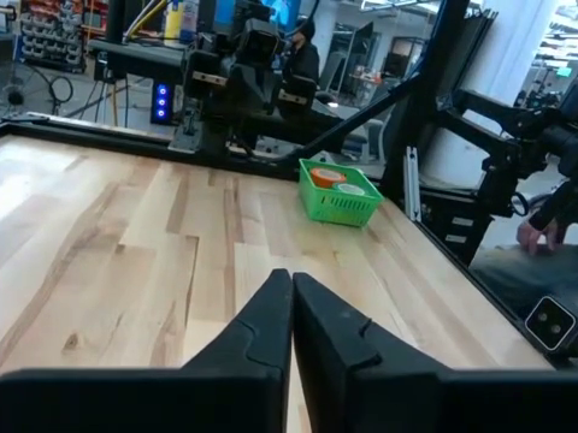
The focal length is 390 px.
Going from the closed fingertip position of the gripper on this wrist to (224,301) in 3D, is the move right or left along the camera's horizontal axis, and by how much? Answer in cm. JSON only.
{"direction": "left", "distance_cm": 6.7}

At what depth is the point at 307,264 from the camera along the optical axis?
486 millimetres

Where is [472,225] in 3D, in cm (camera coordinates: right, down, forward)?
(40.7, 2.0, 90.3)

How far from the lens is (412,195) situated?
2.514 feet

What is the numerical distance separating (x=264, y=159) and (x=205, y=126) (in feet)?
0.441

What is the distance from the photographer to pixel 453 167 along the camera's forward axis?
87.9 cm

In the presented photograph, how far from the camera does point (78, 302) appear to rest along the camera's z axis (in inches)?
13.60

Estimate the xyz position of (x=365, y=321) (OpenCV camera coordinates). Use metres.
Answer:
(0.015, 0.020, 0.077)

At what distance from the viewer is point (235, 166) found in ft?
2.442

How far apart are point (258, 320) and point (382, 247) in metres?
0.522

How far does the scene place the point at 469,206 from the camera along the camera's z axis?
87.7cm

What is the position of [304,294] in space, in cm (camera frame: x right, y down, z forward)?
(0.3, 1.8, 9.1)

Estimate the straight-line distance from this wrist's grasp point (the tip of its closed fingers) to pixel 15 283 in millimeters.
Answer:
355

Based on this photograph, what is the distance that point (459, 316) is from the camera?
1.524 feet

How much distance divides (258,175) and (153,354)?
47.7 cm

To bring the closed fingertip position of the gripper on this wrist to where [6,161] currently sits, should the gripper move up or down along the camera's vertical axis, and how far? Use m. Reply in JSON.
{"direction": "up", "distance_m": 0.104}

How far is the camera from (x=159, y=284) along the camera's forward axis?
0.393m

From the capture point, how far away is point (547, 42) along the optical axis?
3.456m

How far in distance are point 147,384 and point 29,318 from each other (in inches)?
14.25

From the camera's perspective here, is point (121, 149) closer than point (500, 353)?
No

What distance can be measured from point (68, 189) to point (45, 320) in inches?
10.11

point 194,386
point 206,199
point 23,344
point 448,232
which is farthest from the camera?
point 448,232

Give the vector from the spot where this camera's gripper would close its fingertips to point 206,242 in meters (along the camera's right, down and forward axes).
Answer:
(-0.104, 0.012, 0.369)

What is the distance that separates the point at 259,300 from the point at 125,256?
373 millimetres

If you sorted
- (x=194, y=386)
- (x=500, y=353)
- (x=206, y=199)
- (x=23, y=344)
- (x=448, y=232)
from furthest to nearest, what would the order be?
(x=448, y=232) → (x=206, y=199) → (x=500, y=353) → (x=23, y=344) → (x=194, y=386)

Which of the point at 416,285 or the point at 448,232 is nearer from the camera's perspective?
the point at 416,285

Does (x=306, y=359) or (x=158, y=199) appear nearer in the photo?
(x=306, y=359)
